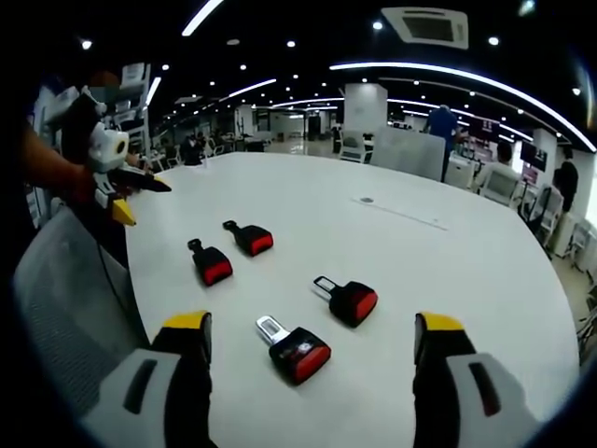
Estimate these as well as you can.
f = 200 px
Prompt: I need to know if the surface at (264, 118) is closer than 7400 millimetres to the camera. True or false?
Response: True.

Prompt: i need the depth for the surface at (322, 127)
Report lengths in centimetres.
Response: 575.6 centimetres.

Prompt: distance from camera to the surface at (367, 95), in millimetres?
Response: 4269 millimetres.

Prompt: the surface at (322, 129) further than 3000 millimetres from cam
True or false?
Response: True.

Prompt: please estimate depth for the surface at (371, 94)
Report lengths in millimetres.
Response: 4220 millimetres.

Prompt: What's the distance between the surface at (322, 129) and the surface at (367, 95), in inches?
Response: 76.5 inches.

